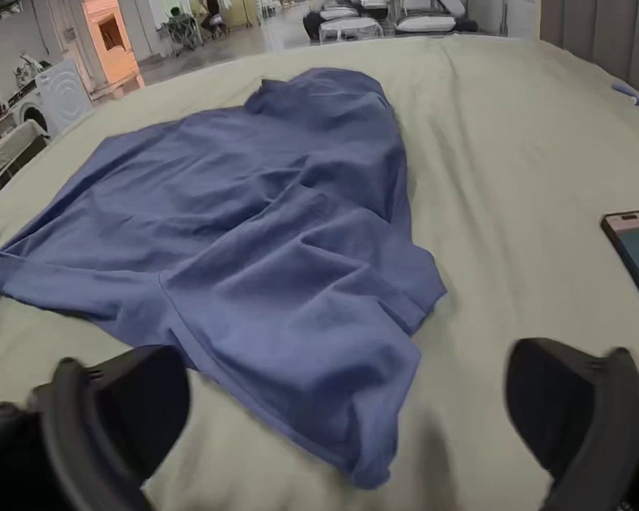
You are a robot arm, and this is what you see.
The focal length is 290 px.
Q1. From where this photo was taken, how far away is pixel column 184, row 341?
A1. The camera is 192 millimeters from pixel column 184, row 341.

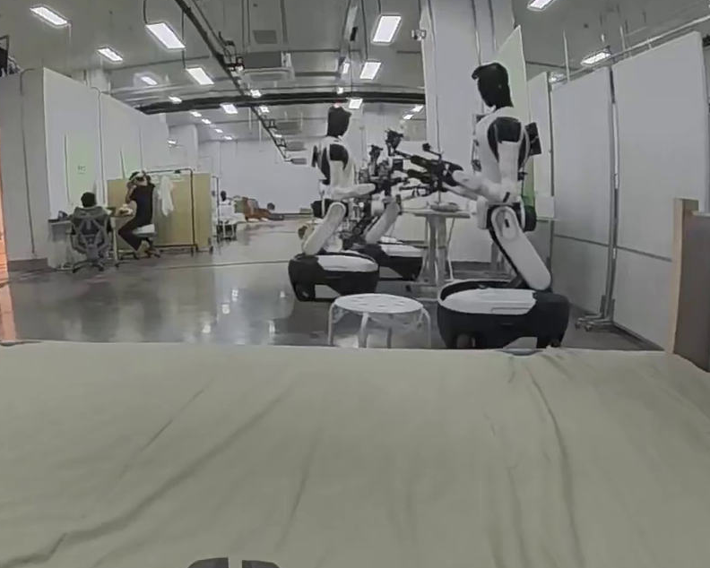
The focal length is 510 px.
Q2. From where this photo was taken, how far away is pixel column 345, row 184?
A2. The camera is 4032 millimeters from pixel column 345, row 184.

